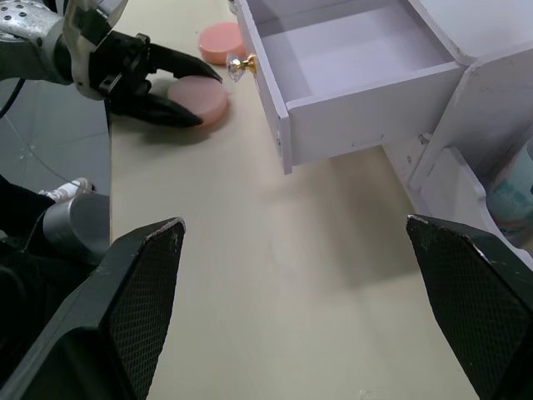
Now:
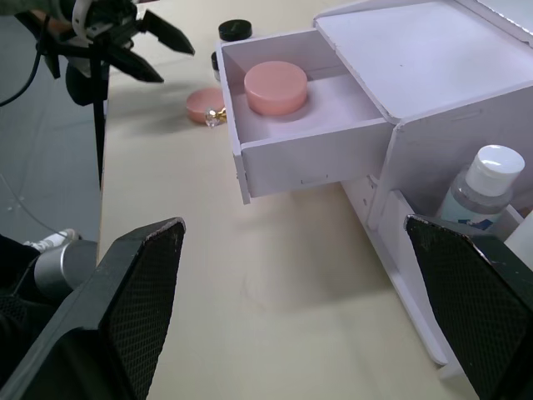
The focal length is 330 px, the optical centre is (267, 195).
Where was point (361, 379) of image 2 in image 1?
[396, 356]
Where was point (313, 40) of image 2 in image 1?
out of view
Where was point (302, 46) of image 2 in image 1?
out of view
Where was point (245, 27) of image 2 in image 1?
out of view
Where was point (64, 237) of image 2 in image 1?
[77, 186]
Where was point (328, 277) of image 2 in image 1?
[361, 243]
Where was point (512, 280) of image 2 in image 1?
on the gripper
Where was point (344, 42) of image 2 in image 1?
out of view
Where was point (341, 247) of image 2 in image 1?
[376, 209]
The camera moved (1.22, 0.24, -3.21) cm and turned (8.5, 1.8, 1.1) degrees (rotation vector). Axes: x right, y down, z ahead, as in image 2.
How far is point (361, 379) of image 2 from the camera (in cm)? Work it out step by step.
In image 1: (396, 356)
Lens distortion: small
Without the rotation = (396, 356) rotated by (-8.5, -1.8, -1.1) degrees = (399, 417)
Parallax in x = 399 − 361 = 38 px
Pixels from centre = 399 − 267 = 132 px
Depth = (focal length × move right − pixels from centre × move ahead) ÷ parallax = (330 × 1.22 − 132 × (-3.21)) ÷ 38 = (402.6 − (-423.72)) ÷ 38 = 826.32 ÷ 38 = 21.7 cm
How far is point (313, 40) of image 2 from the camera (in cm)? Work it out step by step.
In image 1: out of view, so can't triangulate
Estimated depth ≈ 29.7 cm
